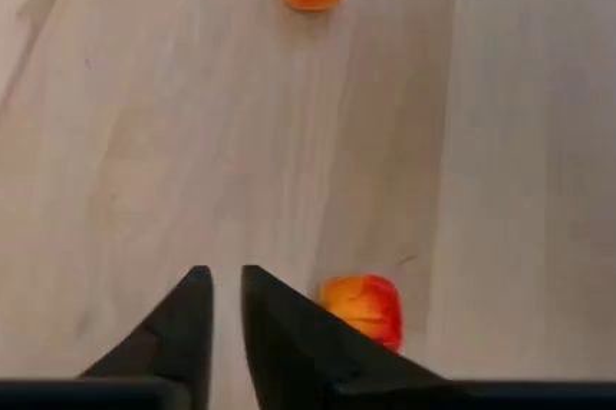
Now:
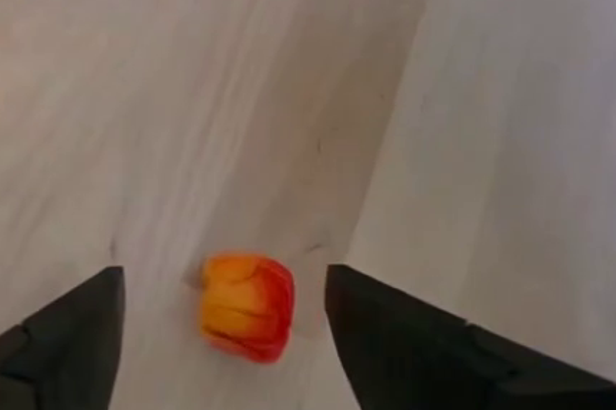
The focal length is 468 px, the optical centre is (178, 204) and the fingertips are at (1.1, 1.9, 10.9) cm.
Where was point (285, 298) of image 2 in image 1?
[393, 305]
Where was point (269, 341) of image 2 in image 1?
[388, 340]
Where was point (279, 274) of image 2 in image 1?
[383, 287]
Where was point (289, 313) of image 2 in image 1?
[399, 315]
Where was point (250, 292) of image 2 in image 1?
[364, 305]
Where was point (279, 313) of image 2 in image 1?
[390, 317]
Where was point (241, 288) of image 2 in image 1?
[357, 303]
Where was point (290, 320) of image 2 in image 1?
[401, 321]
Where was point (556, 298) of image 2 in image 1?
out of view
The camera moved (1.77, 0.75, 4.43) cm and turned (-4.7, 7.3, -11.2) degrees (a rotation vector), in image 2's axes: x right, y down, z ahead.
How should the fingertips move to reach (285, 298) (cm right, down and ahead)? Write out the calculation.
Same point in image 1: (393, 305)
Lens distortion: small
Without the rotation = (393, 305) rotated by (4.7, -7.3, 11.2) degrees = (304, 294)
Parallax in x = 304 - 285 = 19 px
Pixels from centre = 304 - 178 = 126 px
Depth = (focal length · move right - pixels from centre · move ahead) / parallax = (468 · 1.77 - 126 · 4.43) / 19 = (828.36 - 558.18) / 19 = 270.18 / 19 = 14.2 cm
Right of the camera = (x - centre x) · depth / focal length = (285 - 178) · 14.2 / 468 = 3.2 cm
Down from the camera = (y - centre y) · depth / focal length = (298 - 204) · 14.2 / 468 = 2.9 cm
From the fingertips = (right, down, depth) - fingertips = (3.2, 2.9, 14.2) - (1.1, 1.9, 10.9) = (2.1, 1.0, 3.3) cm
Between the fingers? no
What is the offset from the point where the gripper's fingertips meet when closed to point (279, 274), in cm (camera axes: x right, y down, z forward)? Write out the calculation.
Same point in image 1: (383, 287)
Lens distortion: small, but the point shifts too little to triangulate reliably
Estimated depth ≈ 13.5 cm
Right of the camera = (x - centre x) · depth / focal length = (279 - 178) · 13.5 / 468 = 2.9 cm
Down from the camera = (y - centre y) · depth / focal length = (274 - 204) · 13.5 / 468 = 2.0 cm
From the fingertips = (right, down, depth) - fingertips = (2.9, 2.0, 13.5) - (1.1, 1.9, 10.9) = (1.8, 0.1, 2.6) cm
Between the fingers? no
